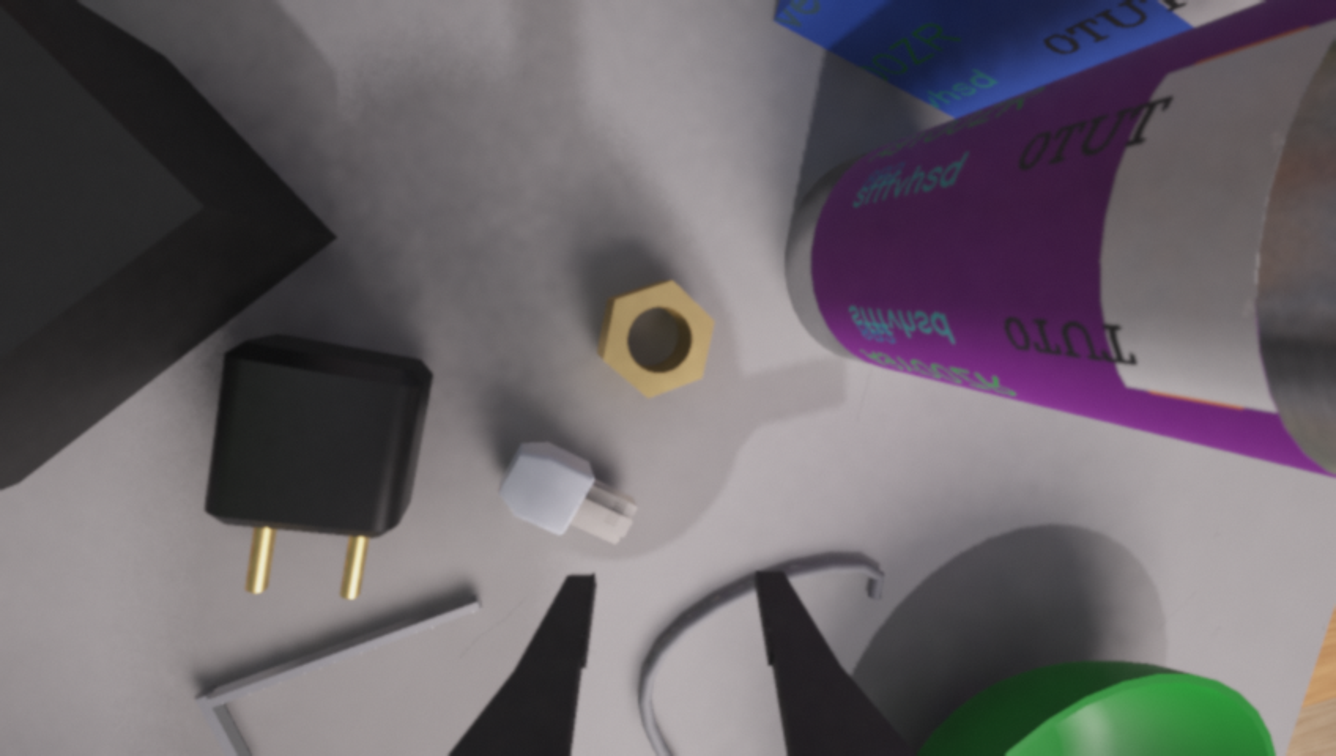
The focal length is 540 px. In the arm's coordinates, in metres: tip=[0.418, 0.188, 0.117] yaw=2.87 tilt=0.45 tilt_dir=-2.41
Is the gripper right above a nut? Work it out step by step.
Nut: pixel (686, 347)
Spot straight below the gripper: (647, 522)
Gap right in the picture ≈ 0.009 m
Gap up in the picture ≈ 0.051 m
Picture right, in the arm's axes = (cos(yaw), sin(yaw)) = (cos(2.87), sin(2.87)) = (-0.963, 0.268)
Picture up, in the arm's axes = (-sin(yaw), cos(yaw)) = (-0.268, -0.963)
Move = gap right × picture right + gap up × picture up = 0.009 × (-0.963, 0.268) + 0.051 × (-0.268, -0.963) = (-0.022, -0.047) m
Target = tip + move = (0.418, 0.188) + (-0.022, -0.047) = (0.396, 0.141) m
Distance to move = √((-0.022)² + (-0.047)²) = 0.052 m
Lined up (within 0.02 m)? 0.052 ≥ 0.02, so no
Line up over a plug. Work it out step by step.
Plug: pixel (563, 493)
Spot straight below the gripper: (647, 522)
Gap right in the picture ≈ -0.024 m
Gap up in the picture ≈ 0.017 m
Picture right, in the arm's axes = (cos(yaw), sin(yaw)) = (cos(2.87), sin(2.87)) = (-0.963, 0.268)
Picture up, in the arm's axes = (-sin(yaw), cos(yaw)) = (-0.268, -0.963)
Move = gap right × picture right + gap up × picture up = -0.024 × (-0.963, 0.268) + 0.017 × (-0.268, -0.963) = (0.019, -0.023) m
Target = tip + move = (0.418, 0.188) + (0.019, -0.023) = (0.437, 0.165) m
Distance to move = √(0.019² + (-0.023)²) = 0.030 m
Lined up before the move (within 0.02 m)? 0.030 ≥ 0.02, so no
